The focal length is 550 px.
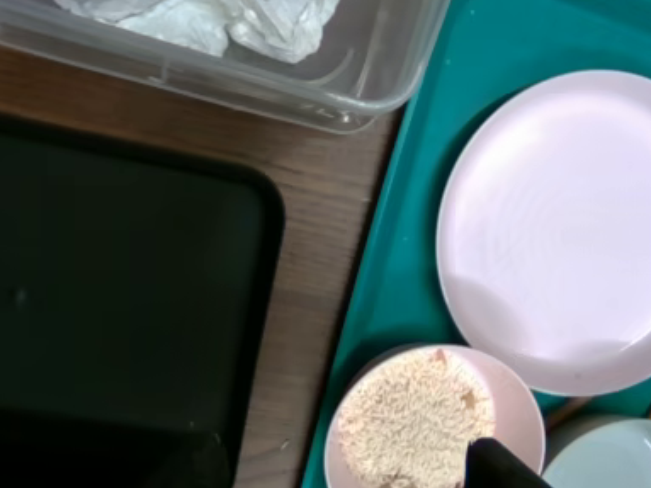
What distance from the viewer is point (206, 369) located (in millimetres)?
315

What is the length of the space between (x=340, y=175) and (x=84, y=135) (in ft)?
0.452

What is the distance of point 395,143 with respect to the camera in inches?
12.01

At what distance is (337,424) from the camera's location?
1.002 ft

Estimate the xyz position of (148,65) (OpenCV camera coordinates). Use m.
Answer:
(-0.091, -0.091, 0.290)

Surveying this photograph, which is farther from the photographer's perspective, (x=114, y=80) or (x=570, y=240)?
(x=570, y=240)

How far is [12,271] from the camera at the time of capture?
300 mm

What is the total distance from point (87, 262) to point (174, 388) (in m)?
0.084

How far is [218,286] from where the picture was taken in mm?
311

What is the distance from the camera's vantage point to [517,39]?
0.313 metres

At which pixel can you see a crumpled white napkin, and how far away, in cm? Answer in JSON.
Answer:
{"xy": [213, 0], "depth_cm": 26.6}

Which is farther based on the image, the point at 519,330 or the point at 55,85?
the point at 519,330

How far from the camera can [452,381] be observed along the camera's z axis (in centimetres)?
31.7

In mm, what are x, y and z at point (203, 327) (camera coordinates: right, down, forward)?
(-69, 47, 312)

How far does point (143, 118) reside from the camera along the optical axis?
30.1cm

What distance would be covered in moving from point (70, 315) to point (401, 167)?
0.200 m

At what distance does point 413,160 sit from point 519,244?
8.0cm
